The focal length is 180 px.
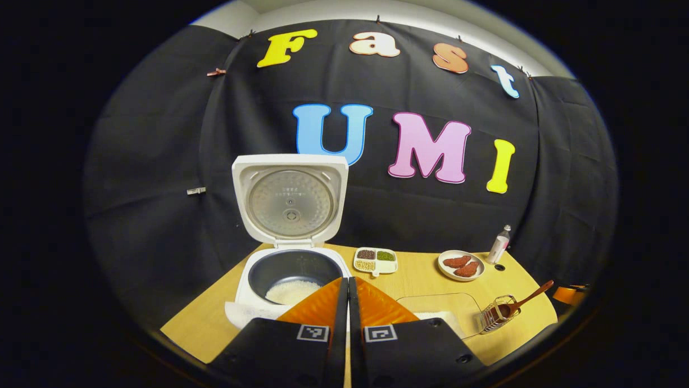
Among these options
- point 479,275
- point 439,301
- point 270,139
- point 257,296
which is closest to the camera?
point 257,296

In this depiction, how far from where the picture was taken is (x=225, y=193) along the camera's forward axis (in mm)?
721

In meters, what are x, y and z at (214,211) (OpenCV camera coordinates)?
(-0.641, 0.095, 0.713)

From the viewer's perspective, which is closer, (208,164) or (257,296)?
(257,296)

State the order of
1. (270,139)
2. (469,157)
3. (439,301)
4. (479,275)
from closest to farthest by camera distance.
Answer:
(439,301), (479,275), (469,157), (270,139)

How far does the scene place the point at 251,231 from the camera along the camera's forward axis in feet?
1.279

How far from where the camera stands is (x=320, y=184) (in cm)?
39.1

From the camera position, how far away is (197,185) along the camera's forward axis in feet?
2.105

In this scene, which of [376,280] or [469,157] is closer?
[376,280]

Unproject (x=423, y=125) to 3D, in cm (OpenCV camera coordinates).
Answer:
(31.7, -31.7, 62.7)

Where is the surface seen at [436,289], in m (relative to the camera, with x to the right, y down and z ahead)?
(0.287, 0.339, 0.432)

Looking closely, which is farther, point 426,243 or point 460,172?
point 426,243

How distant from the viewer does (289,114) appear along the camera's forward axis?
0.682m

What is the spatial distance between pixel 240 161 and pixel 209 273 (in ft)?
2.663

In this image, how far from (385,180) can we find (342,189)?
1.134 ft

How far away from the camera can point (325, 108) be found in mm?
666

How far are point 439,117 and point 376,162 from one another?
0.356 m

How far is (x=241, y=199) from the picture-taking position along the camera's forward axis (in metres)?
0.355

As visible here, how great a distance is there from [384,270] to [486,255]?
1.710 feet

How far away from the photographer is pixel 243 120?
0.662 metres

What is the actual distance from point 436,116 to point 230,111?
926 mm

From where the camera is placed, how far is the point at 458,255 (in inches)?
22.85

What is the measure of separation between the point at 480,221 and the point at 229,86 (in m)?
1.418
